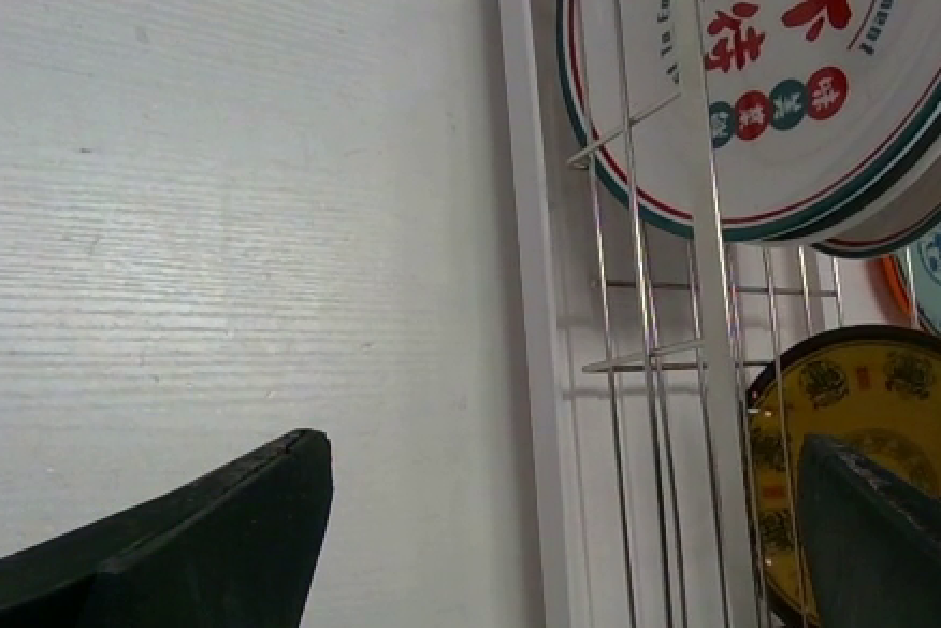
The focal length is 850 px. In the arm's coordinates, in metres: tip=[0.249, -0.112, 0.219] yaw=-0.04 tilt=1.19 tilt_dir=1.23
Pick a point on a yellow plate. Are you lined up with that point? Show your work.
Yellow plate: at (903, 396)
Going straight down, the gripper lands at: (250, 493)
Offset right in the picture ≈ 0.250 m
Offset up in the picture ≈ 0.047 m
Picture right, in the arm's axes = (cos(yaw), sin(yaw)) = (cos(-0.04), sin(-0.04)) = (0.999, -0.040)
Picture up, in the arm's axes = (-sin(yaw), cos(yaw)) = (0.040, 0.999)
Move = offset right * picture right + offset up * picture up = 0.250 * (0.999, -0.040) + 0.047 * (0.040, 0.999) = (0.252, 0.037) m
Goal = tip + move = (0.249, -0.112) + (0.252, 0.037) = (0.501, -0.075) m
Distance to move = sqrt(0.252^2 + 0.037^2) = 0.255 m
Lined up (within 0.02 m)? 0.255 >= 0.02, so no
